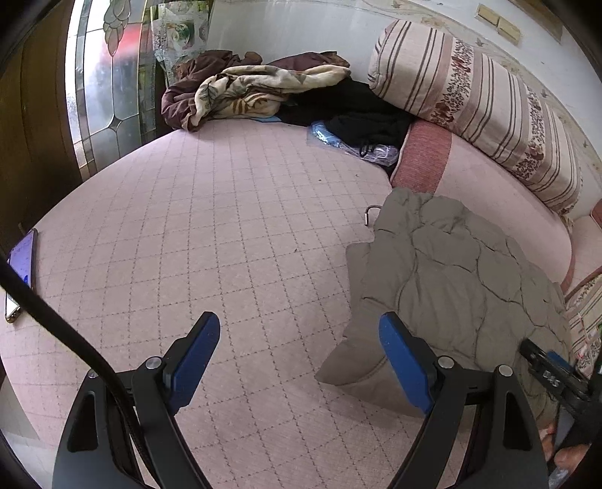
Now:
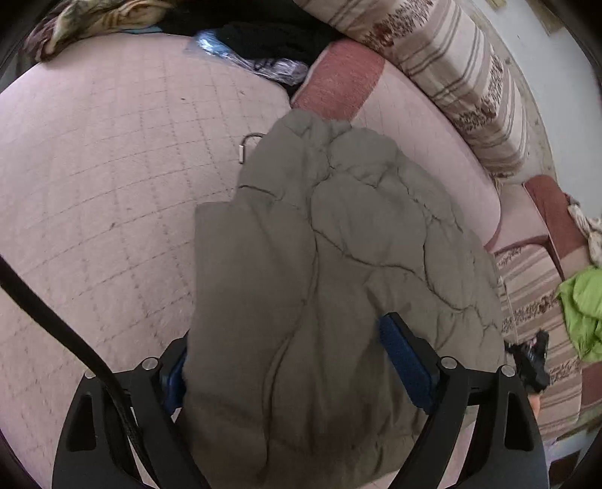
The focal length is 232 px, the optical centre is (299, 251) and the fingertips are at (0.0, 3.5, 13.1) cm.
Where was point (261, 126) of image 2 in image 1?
[374, 200]
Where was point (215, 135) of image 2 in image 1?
[346, 206]
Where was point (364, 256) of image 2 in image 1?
[440, 260]
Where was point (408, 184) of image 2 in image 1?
[470, 229]
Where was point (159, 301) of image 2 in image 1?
[326, 292]
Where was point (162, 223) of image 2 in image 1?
[325, 254]
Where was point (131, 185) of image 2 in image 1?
[303, 231]
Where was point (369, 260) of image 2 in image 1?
[443, 261]
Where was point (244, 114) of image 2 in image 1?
[362, 192]
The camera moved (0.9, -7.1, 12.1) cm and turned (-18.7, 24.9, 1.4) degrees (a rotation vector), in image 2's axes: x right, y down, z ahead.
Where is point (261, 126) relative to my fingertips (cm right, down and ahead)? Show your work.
Match in image 1: (374, 200)
Lens distortion: too large to triangulate
Depth by eye ~ 28.1 cm
Right of the camera ~ -5.3 cm
Down from the camera ~ -17.2 cm
From the fingertips = (right, down, depth) - fingertips = (-5.3, -17.2, 28.1) - (0.0, 3.5, 13.1) = (-5.3, -20.7, 15.0) cm
Is that point where the fingertips would close? no
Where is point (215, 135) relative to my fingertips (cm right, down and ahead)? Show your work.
Match in image 1: (346, 206)
Lens distortion: too large to triangulate
Depth by eye ~ 22.5 cm
Right of the camera ~ -9.5 cm
Down from the camera ~ -13.1 cm
From the fingertips = (right, down, depth) - fingertips = (-9.5, -13.1, 22.5) - (0.0, 3.5, 13.1) = (-9.5, -16.6, 9.4) cm
Is that point where the fingertips would close? no
